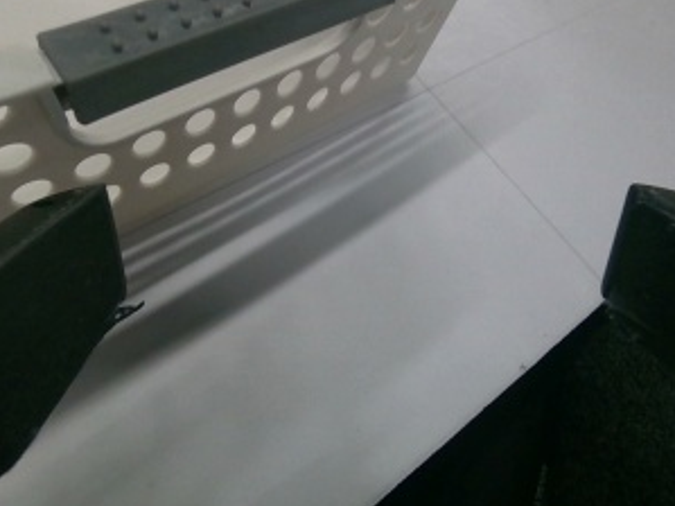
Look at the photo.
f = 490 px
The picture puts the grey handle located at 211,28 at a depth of 8.6 centimeters.
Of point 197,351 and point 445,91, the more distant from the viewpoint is point 445,91.
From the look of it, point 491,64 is 22.1 centimeters from the camera.
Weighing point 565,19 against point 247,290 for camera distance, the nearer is point 247,290.
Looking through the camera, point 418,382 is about 15.3 centimeters away.
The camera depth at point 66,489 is 12.3 centimeters.
